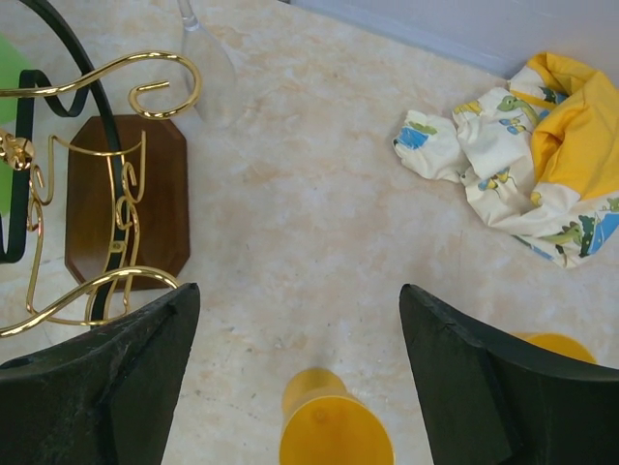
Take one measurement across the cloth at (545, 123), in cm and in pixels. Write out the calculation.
Actual size ≈ 22.7 cm
Edges: (479, 216), (587, 66)
Size in pixels = √((587 - 479)² + (216 - 66)²) = 185 px
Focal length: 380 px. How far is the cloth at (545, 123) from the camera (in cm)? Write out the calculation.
Depth = focal length · actual size / size in pixels = 380 · 22.7 / 185 = 46.6 cm
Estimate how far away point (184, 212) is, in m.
0.446
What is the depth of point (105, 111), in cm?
39.4
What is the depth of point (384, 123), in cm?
49.9
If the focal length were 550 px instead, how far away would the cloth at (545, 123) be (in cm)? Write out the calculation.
Depth = focal length · actual size / size in pixels = 550 · 22.7 / 185 = 67.5 cm
